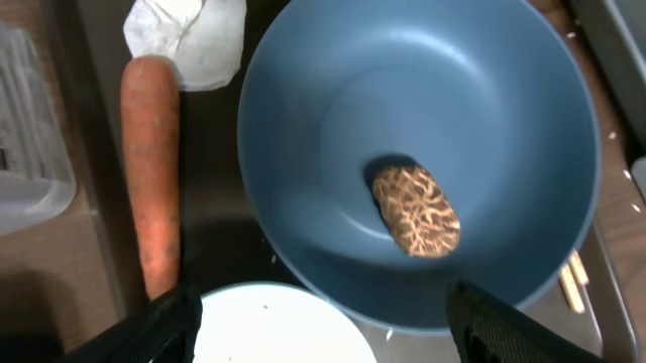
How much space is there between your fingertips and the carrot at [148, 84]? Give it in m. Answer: around 0.147 meters
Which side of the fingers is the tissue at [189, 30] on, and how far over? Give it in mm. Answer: 80 millimeters left
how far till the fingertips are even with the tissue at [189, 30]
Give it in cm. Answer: around 14.1 centimeters
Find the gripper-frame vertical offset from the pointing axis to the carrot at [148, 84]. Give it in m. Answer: 0.043 meters up
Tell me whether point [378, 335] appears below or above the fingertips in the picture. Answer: below
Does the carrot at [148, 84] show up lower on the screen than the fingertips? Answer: no
